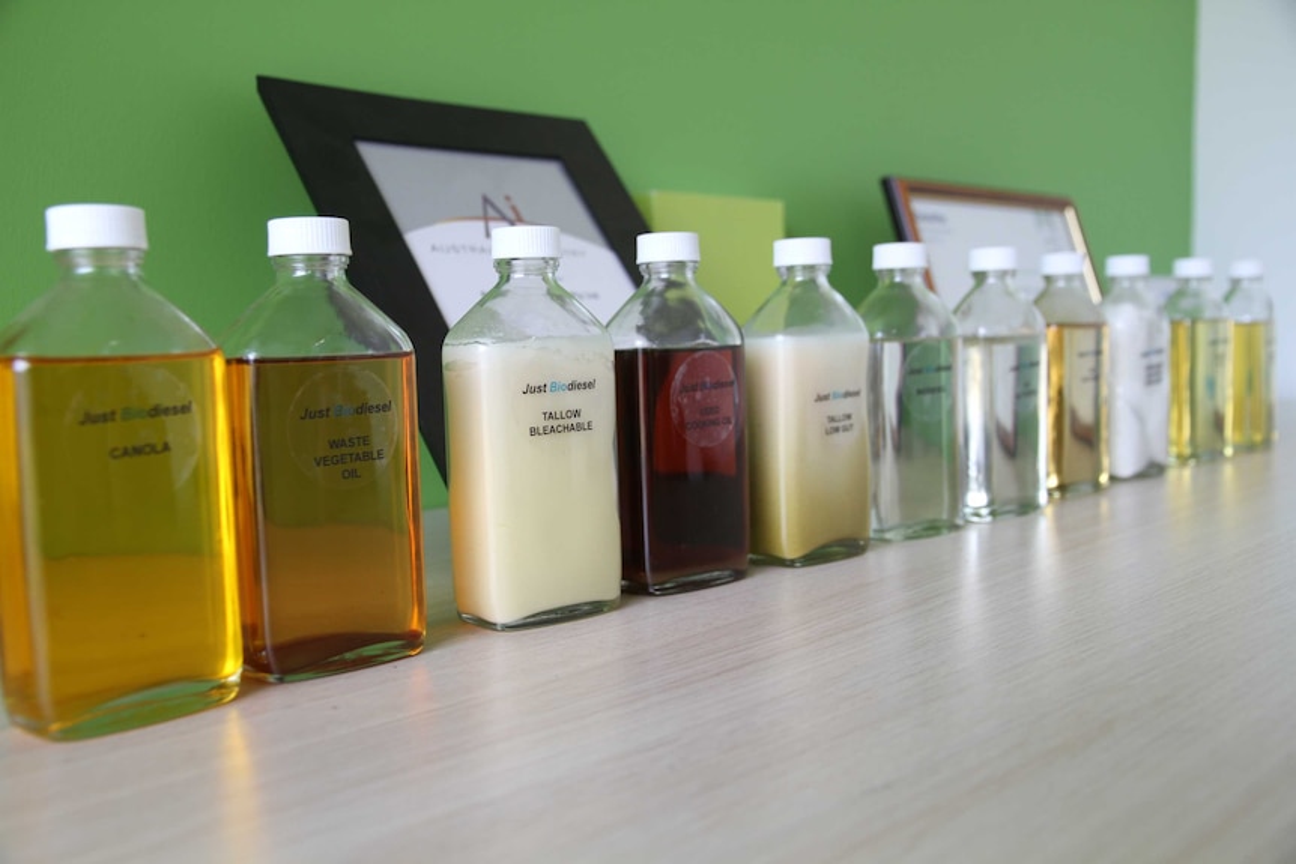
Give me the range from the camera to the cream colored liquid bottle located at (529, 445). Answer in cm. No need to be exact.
Approximately 64 centimeters.
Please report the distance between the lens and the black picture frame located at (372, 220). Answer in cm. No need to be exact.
Approximately 75 centimeters.
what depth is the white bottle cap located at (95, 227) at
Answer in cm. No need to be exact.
Approximately 55 centimeters.
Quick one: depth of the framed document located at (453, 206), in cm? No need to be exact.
Approximately 79 centimeters.
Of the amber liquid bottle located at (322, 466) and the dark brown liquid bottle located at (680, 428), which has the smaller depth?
The amber liquid bottle.
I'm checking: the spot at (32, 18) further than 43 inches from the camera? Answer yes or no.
No.
